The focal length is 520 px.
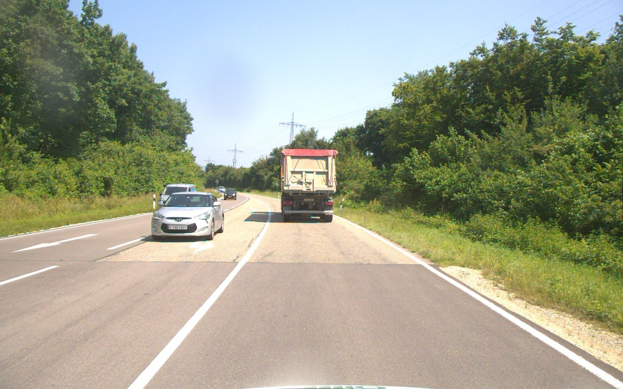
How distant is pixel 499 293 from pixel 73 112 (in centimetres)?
5079

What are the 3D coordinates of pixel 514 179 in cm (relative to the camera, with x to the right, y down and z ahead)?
(808, -48, 2145)

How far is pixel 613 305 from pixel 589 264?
10.3 ft

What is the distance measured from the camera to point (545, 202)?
55.3 ft

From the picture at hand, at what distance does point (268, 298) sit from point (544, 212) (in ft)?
41.7

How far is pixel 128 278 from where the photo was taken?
29.5 ft

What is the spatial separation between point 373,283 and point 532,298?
2.47m

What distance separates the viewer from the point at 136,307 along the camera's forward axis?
6821mm

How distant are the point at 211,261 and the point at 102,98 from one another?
42.2 metres

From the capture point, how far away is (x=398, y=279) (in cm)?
918

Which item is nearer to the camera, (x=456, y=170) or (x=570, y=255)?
(x=570, y=255)

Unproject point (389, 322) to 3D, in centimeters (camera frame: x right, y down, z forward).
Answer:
(87, 148, 623)

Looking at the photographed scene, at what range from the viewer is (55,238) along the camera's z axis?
52.3ft

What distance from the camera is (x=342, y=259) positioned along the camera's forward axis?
38.6ft

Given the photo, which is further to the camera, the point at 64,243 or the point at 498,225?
the point at 498,225

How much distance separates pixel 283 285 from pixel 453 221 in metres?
15.4

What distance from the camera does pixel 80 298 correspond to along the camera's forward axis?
745 cm

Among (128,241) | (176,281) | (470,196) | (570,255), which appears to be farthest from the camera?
(470,196)

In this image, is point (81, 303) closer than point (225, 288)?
Yes

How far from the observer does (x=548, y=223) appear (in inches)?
559

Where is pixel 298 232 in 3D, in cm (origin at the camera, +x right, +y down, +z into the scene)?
(-65, 141, 1876)

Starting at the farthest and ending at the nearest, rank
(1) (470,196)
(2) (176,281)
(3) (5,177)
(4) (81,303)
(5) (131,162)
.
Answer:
(5) (131,162), (3) (5,177), (1) (470,196), (2) (176,281), (4) (81,303)

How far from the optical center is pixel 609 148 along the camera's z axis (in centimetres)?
1768
